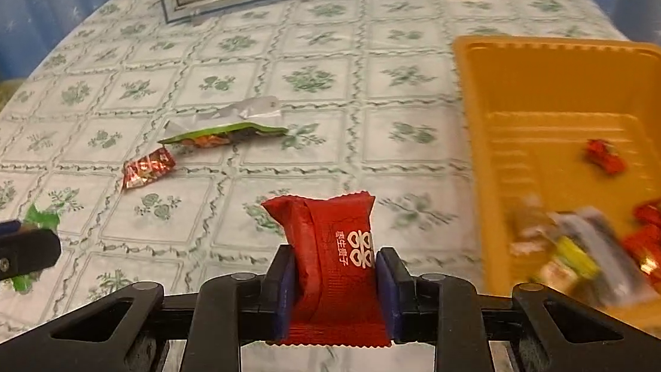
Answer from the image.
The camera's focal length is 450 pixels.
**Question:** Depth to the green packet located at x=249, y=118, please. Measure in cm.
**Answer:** Close to 39.9 centimetres.

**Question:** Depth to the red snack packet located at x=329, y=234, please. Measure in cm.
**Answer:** Close to 14.1 centimetres.

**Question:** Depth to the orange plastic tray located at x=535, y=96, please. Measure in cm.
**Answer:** Close to 37.4 centimetres.

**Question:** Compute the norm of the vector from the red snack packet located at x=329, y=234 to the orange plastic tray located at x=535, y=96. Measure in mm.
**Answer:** About 305 millimetres.

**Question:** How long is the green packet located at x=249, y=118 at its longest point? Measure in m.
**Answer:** Probably 0.110 metres.

